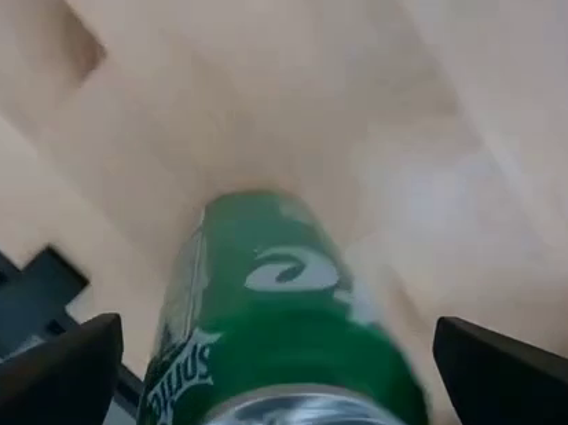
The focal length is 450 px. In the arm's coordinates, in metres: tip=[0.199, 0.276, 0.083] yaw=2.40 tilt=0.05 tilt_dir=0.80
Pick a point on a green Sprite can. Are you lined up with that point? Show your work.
Green Sprite can: at (277, 344)
Spot straight below the gripper: (278, 327)
Offset right in the image: about -0.003 m
Offset up in the image: about 0.012 m, ignoring height (the point only appears below the landing spot because of the viewpoint)
Image right, in the arm's axes = (cos(yaw), sin(yaw)) = (cos(2.40), sin(2.40)) = (-0.737, 0.675)
Image up, in the arm's axes = (-sin(yaw), cos(yaw)) = (-0.675, -0.737)
Move = offset right * image right + offset up * image up = -0.003 * (-0.737, 0.675) + 0.012 * (-0.675, -0.737) = (-0.006, -0.011) m
New position = tip + move = (0.199, 0.276) + (-0.006, -0.011) = (0.193, 0.265) m
Length of the move = sqrt((-0.006)^2 + (-0.011)^2) = 0.013 m
Lined up (within 0.02 m)? 0.013 < 0.02, so yes
